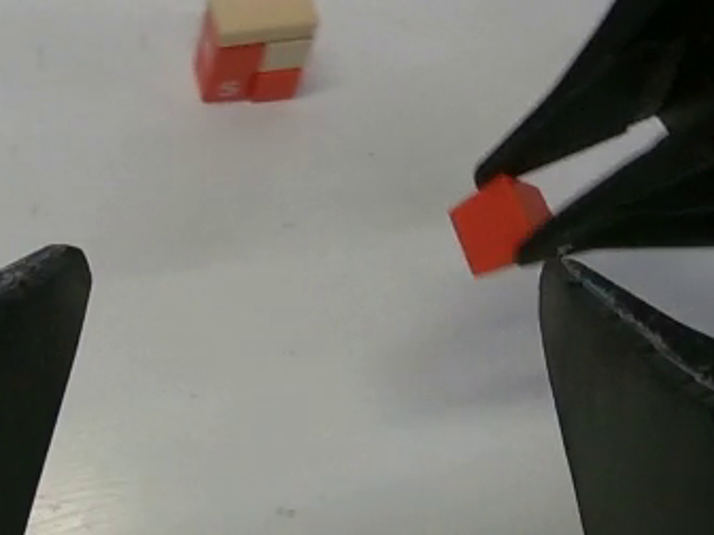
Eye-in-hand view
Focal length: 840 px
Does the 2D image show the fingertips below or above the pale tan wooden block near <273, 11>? below
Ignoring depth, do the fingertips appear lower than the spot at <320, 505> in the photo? no
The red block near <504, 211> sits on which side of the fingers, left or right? right
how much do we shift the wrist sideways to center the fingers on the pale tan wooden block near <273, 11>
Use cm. 3.6 cm to the left
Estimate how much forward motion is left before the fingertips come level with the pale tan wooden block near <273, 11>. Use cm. 29.1 cm
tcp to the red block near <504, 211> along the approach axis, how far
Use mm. 100 mm
